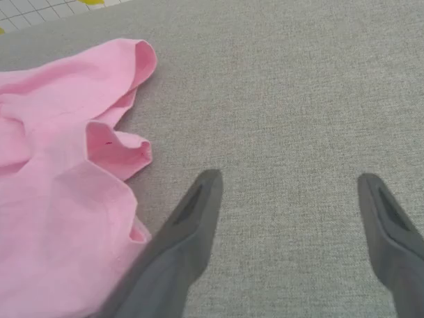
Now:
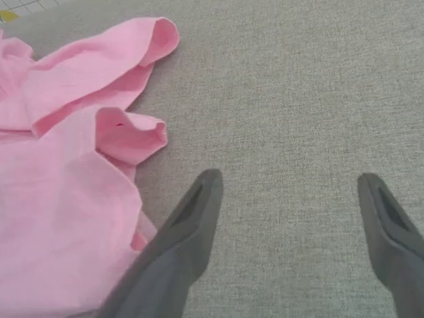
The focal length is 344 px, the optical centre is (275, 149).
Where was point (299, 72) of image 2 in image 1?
[273, 96]
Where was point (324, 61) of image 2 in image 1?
[297, 87]
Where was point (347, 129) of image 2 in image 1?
[315, 151]
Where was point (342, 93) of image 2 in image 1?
[311, 117]
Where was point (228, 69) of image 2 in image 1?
[208, 91]
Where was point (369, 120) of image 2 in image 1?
[335, 143]
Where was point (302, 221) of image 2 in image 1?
[271, 236]
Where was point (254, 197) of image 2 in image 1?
[228, 214]
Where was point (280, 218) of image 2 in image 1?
[252, 233]
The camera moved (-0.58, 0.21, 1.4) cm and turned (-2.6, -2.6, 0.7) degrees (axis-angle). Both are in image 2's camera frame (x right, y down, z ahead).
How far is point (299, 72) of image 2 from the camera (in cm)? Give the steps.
In image 1: (273, 96)
Lens distortion: small
Without the rotation = (273, 96) rotated by (2.6, 2.6, -0.7) degrees = (288, 80)
Shift in x = 288 - 299 = -11 px
Pixels from centre = 288 - 275 = 13 px
Depth = (focal length · move right - pixels from centre · move ahead) / shift = (344 · (-0.58) - 13 · 1.4) / (-11) = (-199.52 - 18.2) / (-11) = -217.72 / (-11) = 19.8 cm
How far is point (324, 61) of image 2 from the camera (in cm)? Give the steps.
In image 1: (297, 87)
Lens distortion: small
Without the rotation = (297, 87) rotated by (2.6, 2.6, -0.7) degrees = (312, 70)
Shift in x = 312 - 324 = -12 px
Pixels from centre = 312 - 275 = 37 px
Depth = (focal length · move right - pixels from centre · move ahead) / shift = (344 · (-0.58) - 37 · 1.4) / (-12) = (-199.52 - 51.8) / (-12) = -251.32 / (-12) = 20.9 cm
